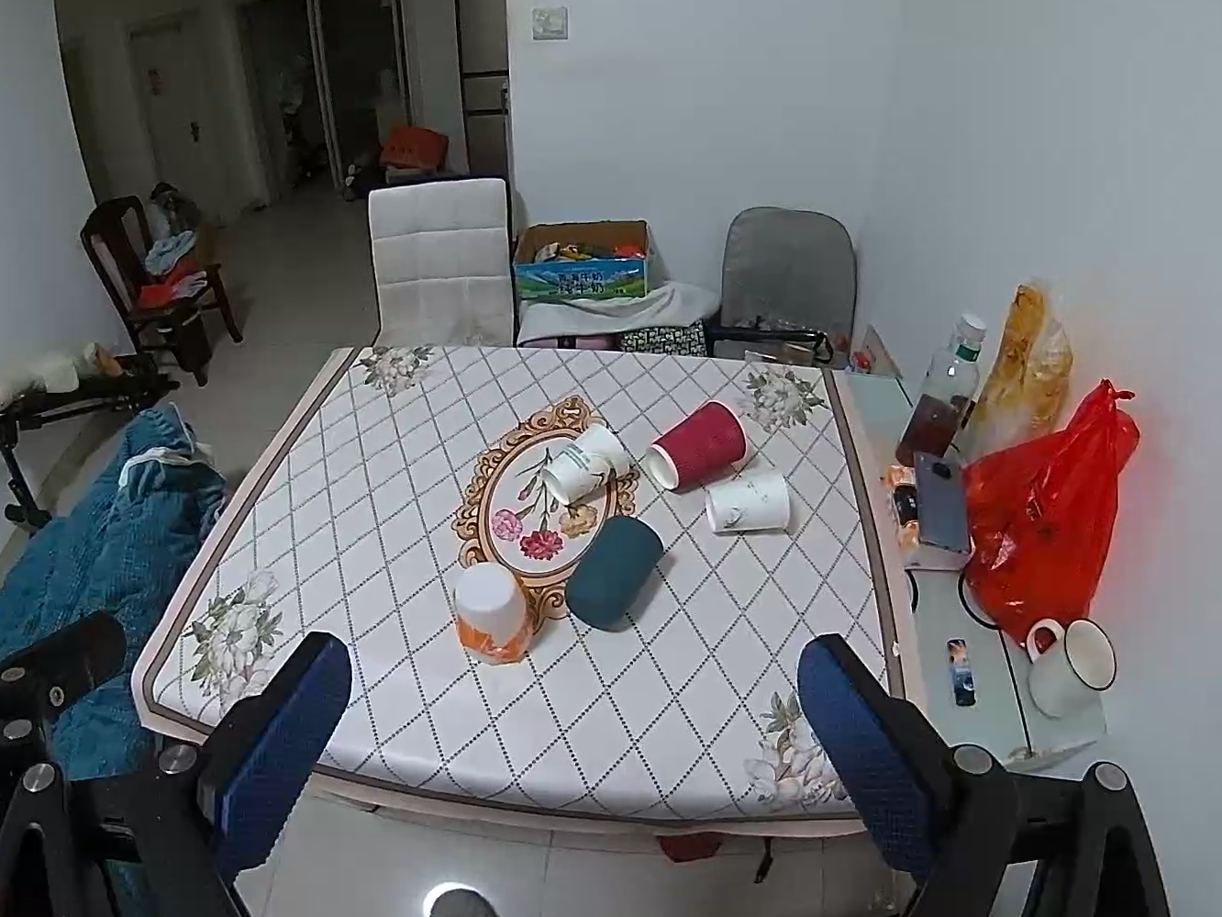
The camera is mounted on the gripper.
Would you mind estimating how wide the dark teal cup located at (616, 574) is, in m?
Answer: 0.077m.
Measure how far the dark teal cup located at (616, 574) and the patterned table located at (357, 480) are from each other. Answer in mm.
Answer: 399mm.
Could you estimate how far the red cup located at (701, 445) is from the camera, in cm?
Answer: 71.3cm.
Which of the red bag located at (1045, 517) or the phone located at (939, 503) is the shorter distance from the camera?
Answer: The red bag.
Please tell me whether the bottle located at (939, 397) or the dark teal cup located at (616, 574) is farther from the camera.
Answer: The bottle.
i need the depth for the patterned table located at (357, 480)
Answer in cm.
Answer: 75.7cm.
